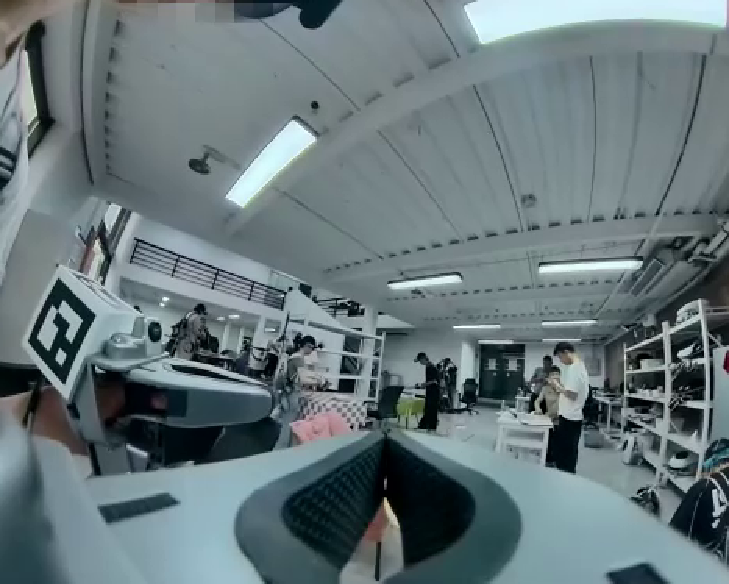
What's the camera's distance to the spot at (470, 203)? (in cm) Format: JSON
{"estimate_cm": 215.4}
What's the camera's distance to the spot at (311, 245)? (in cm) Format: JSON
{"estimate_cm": 360.9}
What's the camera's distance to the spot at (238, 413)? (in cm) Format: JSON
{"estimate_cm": 14.6}
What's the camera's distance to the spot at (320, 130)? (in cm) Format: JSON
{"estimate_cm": 166.4}
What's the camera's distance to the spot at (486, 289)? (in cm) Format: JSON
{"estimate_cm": 420.2}
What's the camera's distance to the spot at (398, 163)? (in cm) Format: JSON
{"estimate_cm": 188.9}
